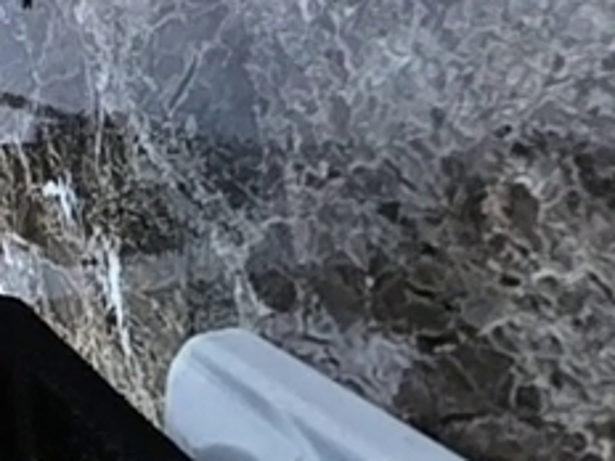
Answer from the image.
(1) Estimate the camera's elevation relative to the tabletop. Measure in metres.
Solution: about 0.083 m
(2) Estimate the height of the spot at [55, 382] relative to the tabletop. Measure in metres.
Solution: about 0.046 m
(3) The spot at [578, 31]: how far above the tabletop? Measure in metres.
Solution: about 0.000 m
